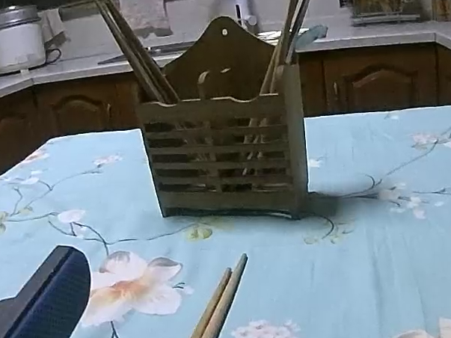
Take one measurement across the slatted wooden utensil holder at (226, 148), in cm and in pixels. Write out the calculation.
Physical size ≈ 18.9 cm
Edge pixels: (212, 22), (228, 212)
Apparent size = √((228 − 212)² + (212 − 22)²) = 191 px
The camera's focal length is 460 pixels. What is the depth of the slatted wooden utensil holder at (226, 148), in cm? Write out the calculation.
Depth = focal length × physical size ÷ apparent size = 460 × 18.9 ÷ 191 = 45.5 cm
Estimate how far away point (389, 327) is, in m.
0.254
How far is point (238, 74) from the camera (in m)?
0.455
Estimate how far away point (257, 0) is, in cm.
191.4
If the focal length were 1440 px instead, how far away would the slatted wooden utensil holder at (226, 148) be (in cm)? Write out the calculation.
Depth = focal length × physical size ÷ apparent size = 1440 × 18.9 ÷ 191 = 142.5 cm
